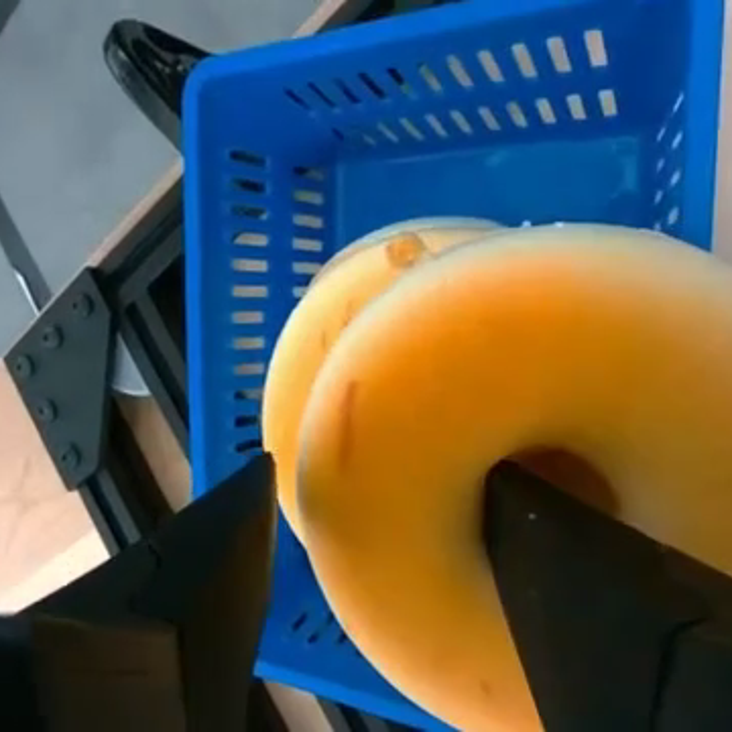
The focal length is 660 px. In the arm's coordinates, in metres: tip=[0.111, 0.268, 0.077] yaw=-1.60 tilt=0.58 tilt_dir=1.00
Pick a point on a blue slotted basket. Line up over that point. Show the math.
Blue slotted basket: at (271, 224)
Where the gripper would land: (378, 487)
Error right in the image ≈ -0.059 m
Error up in the image ≈ 0.056 m
Image right, in the arm's axes = (cos(yaw), sin(yaw)) = (cos(-1.60), sin(-1.60)) = (-0.029, -1.000)
Image up, in the arm's axes = (-sin(yaw), cos(yaw)) = (1.000, -0.029)
Move = error right * image right + error up * image up = -0.059 * (-0.029, -1.000) + 0.056 * (1.000, -0.029) = (0.058, 0.057) m
Target = tip + move = (0.111, 0.268) + (0.058, 0.057) = (0.169, 0.325) m
Length of the move = sqrt(0.058^2 + 0.057^2) = 0.081 m
Lined up before moving (within 0.02 m)? 0.081 >= 0.02, so no
